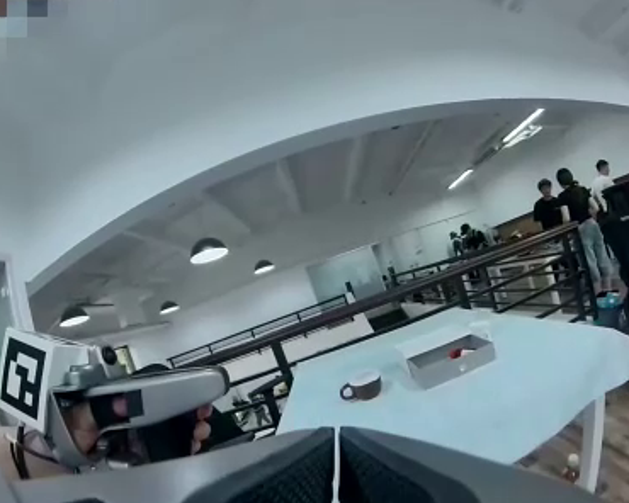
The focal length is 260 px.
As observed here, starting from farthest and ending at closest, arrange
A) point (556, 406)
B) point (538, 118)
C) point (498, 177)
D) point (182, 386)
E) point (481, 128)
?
point (498, 177)
point (481, 128)
point (538, 118)
point (556, 406)
point (182, 386)

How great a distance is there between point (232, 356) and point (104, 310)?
4.41m

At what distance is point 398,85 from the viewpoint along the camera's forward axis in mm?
1779

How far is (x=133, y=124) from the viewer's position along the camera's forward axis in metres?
1.79

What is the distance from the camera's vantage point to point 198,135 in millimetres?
1751

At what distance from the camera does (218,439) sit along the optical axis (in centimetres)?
107.8

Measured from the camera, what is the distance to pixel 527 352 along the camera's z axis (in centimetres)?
56.0

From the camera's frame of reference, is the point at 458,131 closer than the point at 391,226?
Yes

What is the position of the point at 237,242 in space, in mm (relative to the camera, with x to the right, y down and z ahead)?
(-1921, -257, 6328)

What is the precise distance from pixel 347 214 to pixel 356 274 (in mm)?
1512

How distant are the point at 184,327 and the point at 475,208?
8.18m

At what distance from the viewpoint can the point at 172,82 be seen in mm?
1823

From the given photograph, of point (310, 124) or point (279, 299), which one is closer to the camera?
point (310, 124)

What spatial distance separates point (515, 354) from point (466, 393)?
0.24 m

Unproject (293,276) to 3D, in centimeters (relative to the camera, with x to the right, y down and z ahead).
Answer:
(-51.5, 58.6, 613.1)

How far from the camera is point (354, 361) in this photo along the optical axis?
43.89 inches

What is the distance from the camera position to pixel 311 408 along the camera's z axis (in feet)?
2.48

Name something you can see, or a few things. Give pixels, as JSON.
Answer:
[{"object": "box", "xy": [453, 357]}]
